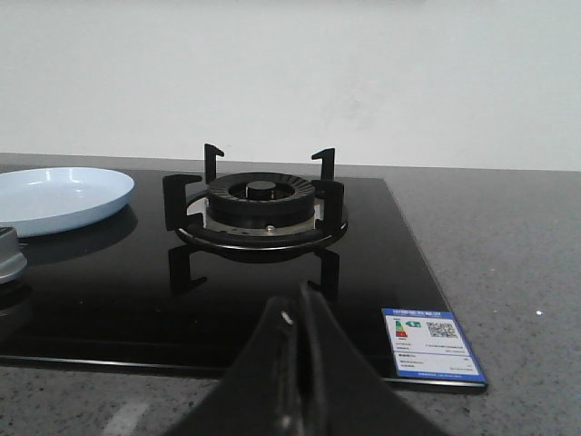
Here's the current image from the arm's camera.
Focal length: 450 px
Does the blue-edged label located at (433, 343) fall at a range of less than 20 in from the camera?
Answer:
yes
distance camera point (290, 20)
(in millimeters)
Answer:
652 mm
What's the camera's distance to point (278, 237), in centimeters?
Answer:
38.9 cm
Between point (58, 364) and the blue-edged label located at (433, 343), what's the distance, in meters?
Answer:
0.213 m
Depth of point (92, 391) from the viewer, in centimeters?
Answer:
23.3 cm
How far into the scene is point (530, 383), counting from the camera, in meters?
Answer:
0.245 m
